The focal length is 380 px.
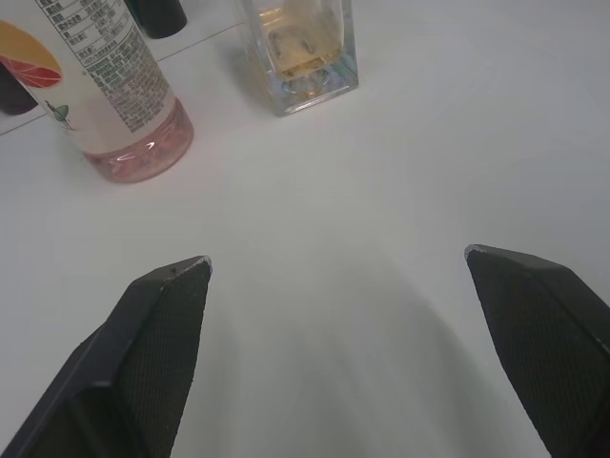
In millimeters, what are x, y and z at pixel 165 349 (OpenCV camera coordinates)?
(-26, 24, 72)

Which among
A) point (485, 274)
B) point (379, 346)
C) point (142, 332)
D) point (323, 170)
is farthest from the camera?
point (323, 170)

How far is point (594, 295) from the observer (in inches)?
2.57

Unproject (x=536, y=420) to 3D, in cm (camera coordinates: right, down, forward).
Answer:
(4.5, 3.7, 7.1)

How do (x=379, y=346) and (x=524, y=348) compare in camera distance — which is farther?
(x=379, y=346)

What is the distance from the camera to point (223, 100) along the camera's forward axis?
23.6cm

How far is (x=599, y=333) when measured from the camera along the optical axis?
5.8 centimetres

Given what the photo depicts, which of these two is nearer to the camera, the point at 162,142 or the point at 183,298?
the point at 183,298

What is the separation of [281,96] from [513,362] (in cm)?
17.4

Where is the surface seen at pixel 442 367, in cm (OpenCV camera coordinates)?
(4.4, 4.4, 11.7)

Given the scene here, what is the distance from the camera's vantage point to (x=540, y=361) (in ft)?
0.23

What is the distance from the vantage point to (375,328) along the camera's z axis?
130 millimetres

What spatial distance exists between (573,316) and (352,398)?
7.4cm

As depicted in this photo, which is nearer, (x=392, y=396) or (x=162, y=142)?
(x=392, y=396)

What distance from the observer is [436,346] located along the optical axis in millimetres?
121

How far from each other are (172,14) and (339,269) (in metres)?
0.27

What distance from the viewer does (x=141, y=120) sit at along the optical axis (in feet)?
0.62

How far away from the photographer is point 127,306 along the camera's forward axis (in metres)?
0.07

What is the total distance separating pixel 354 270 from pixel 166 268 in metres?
0.08

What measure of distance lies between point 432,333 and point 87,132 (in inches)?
7.21

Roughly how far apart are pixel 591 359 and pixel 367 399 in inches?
2.82

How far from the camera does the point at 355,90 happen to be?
0.21 m

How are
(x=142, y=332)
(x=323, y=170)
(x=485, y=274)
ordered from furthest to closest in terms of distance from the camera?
(x=323, y=170)
(x=485, y=274)
(x=142, y=332)
